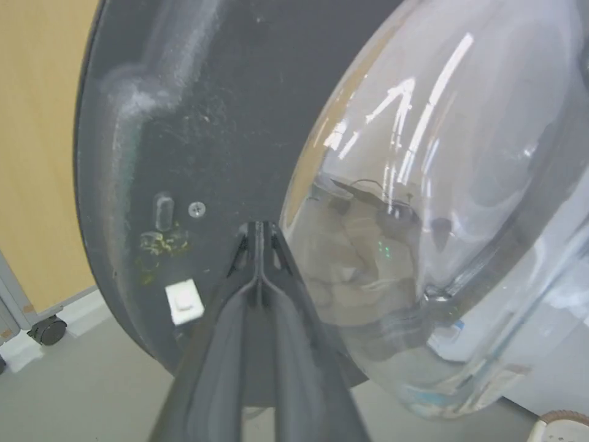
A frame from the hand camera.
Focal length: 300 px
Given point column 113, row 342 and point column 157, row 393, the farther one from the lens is point column 113, row 342.
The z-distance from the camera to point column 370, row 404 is 23.3in.
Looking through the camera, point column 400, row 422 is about 21.8in away.
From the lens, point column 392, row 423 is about 21.7in away.
